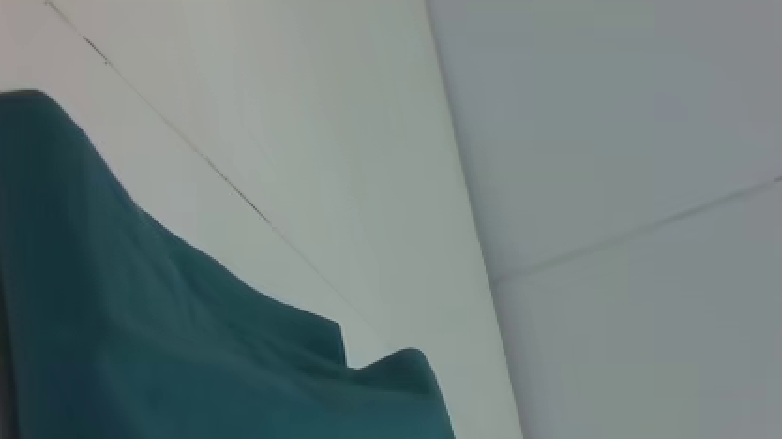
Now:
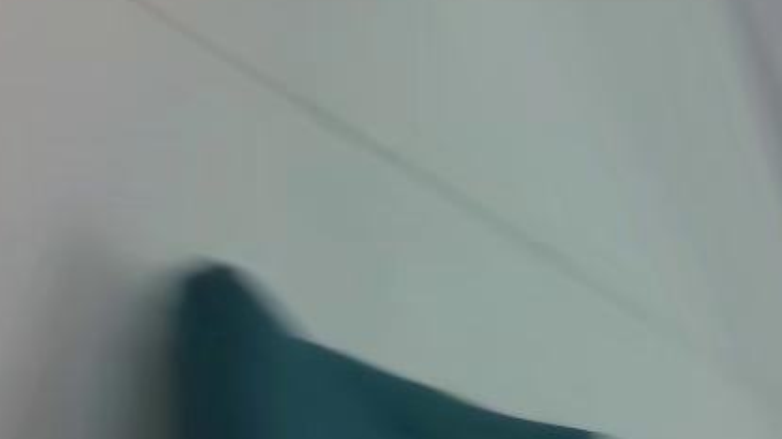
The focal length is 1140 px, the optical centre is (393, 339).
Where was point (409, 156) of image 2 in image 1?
[178, 95]
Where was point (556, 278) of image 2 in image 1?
[303, 258]
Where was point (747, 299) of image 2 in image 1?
[466, 329]
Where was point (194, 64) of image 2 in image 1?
out of view
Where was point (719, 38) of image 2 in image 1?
[467, 90]
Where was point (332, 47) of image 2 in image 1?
out of view
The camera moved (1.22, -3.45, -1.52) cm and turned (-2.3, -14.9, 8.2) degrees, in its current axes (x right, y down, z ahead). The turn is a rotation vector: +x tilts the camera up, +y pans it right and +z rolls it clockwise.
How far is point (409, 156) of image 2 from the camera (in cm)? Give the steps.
In image 1: (178, 95)
Lens distortion: small
With the camera's turn undone = (178, 95) rotated by (2.3, 14.9, -8.2) degrees = (440, 63)
Shift in y = 63 - 156 = -93 px
Pixels from centre = 63 - 339 = -276 px
Depth = (focal length * move down - pixels from centre * move ahead) / shift = (1140 * (-3.45) - (-276) * (-1.52)) / (-93) = (-3933 - 419.52) / (-93) = -4352.52 / (-93) = 46.8 cm
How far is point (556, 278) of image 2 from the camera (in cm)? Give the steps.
In image 1: (303, 258)
Lens distortion: small
With the camera's turn undone = (303, 258) rotated by (2.3, 14.9, -8.2) degrees = (587, 203)
Shift in y = 203 - 278 = -75 px
Pixels from centre = 203 - 339 = -136 px
Depth = (focal length * move down - pixels from centre * move ahead) / shift = (1140 * (-3.45) - (-136) * (-1.52)) / (-75) = (-3933 - 206.72) / (-75) = -4139.72 / (-75) = 55.2 cm
